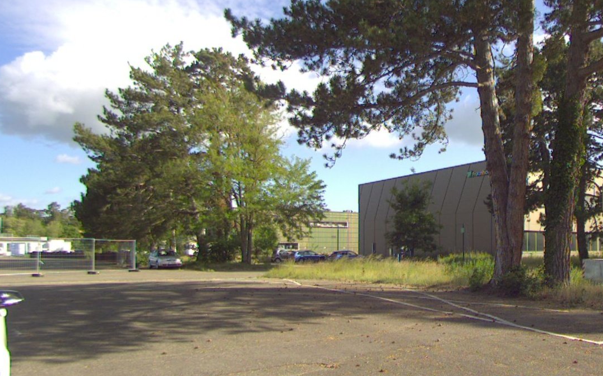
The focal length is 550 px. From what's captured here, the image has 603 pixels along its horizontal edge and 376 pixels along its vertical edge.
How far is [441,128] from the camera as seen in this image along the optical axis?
20693 mm

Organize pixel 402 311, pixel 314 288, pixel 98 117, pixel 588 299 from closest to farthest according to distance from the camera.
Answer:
pixel 402 311, pixel 588 299, pixel 314 288, pixel 98 117

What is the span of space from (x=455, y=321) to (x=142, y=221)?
130 ft

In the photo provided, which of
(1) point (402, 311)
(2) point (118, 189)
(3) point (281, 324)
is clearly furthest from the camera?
(2) point (118, 189)

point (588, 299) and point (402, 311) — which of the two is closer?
point (402, 311)

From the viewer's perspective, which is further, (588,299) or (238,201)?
(238,201)

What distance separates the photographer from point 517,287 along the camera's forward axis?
13.8 m

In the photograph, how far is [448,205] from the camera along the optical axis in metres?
59.1

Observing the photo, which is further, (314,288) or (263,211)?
(263,211)

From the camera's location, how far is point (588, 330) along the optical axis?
8.55 m

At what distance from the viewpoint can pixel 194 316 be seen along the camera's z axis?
1029 cm

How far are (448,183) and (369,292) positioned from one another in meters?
47.7

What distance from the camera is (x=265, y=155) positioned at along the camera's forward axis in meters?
44.0

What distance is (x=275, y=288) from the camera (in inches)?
569

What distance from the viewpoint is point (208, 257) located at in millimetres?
43590

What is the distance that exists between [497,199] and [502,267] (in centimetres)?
186

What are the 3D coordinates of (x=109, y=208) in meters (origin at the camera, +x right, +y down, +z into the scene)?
(-16.36, 1.87, 50.83)

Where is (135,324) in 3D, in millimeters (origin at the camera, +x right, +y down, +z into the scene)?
(-2690, 2182, 9457)

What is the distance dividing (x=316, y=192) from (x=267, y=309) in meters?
30.3

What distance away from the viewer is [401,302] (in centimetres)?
1202

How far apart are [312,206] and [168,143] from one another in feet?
39.7

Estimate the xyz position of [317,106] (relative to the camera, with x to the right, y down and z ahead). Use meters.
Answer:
(0.40, -1.81, 13.03)

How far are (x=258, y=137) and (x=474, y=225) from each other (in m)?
25.5
